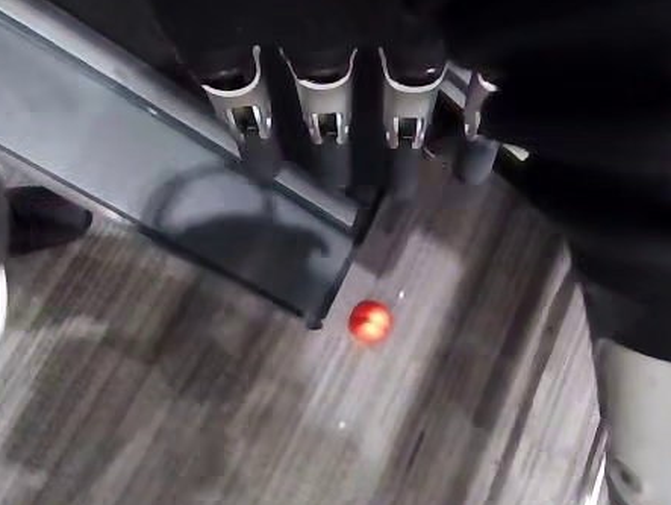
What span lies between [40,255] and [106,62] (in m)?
0.245

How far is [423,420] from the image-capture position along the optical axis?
68.1cm

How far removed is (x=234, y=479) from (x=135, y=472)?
0.382 ft

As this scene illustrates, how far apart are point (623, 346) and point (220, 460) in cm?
59.9

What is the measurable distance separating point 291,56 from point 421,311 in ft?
2.073

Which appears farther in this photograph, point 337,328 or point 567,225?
point 337,328

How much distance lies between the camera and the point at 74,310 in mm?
563

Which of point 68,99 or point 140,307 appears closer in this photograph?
point 68,99

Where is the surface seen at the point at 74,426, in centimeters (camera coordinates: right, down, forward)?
(-29.8, 20.3, 54.9)

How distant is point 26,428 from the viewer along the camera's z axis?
1.760ft

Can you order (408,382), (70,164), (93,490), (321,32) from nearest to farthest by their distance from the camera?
(321,32) → (70,164) → (93,490) → (408,382)

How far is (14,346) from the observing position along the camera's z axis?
54.2 cm

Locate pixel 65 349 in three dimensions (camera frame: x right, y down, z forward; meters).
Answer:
(-0.307, 0.113, 0.556)

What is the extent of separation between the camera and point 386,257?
693 millimetres

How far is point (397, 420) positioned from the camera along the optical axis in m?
0.669

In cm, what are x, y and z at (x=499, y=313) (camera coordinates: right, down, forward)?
(27.7, 10.2, 74.5)

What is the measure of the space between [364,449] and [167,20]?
0.651 meters

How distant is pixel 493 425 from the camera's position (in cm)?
71.9

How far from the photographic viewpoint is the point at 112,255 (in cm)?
58.1

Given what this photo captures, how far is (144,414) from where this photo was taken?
570 mm

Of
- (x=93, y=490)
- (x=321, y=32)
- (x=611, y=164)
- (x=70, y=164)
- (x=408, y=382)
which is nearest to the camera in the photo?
(x=611, y=164)

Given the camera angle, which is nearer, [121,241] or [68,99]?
[68,99]

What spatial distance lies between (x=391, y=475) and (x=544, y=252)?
0.461 metres
